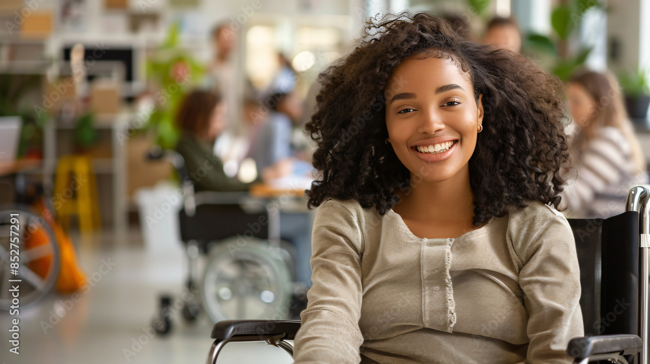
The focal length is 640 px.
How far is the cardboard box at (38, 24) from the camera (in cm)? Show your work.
Endpoints: (20, 24), (52, 24)
Actual size: about 33.7 cm
Apparent size = 52 - 20 = 32 px
Depth = focal length * actual size / apparent size = 640 * 33.7 / 32 = 674.0 cm
